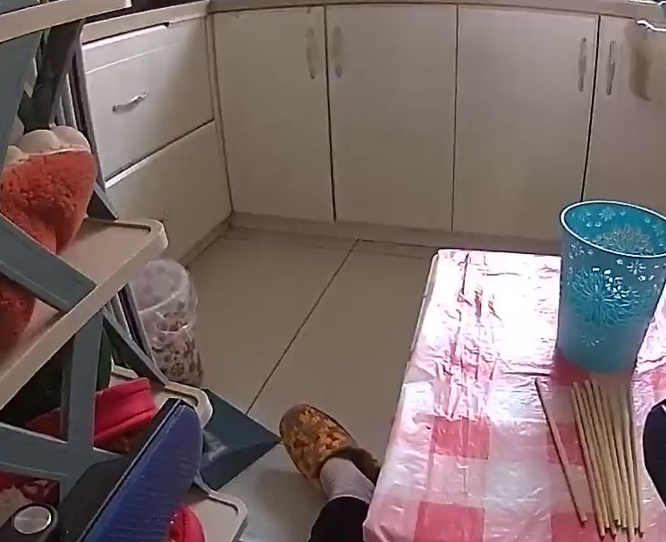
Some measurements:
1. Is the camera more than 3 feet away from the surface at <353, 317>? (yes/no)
Yes
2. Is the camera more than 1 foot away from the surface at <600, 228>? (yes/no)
Yes
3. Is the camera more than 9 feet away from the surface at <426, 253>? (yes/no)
No
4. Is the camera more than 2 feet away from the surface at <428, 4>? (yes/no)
Yes
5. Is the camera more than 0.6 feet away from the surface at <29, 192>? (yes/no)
Yes
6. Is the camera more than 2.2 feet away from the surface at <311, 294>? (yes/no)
Yes
